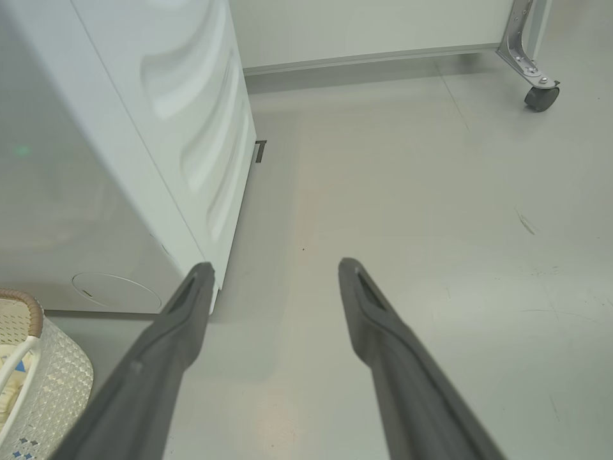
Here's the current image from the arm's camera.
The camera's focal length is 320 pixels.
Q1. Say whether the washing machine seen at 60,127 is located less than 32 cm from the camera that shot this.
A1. Yes

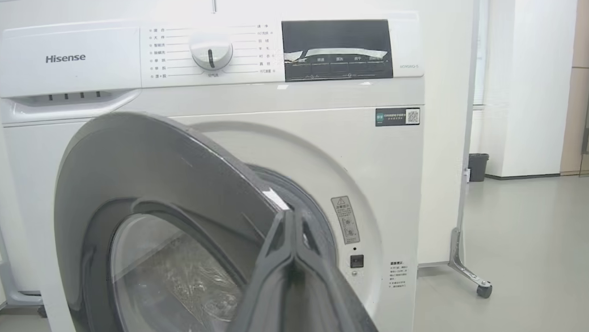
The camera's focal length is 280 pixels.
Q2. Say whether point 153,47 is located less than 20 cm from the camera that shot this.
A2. No

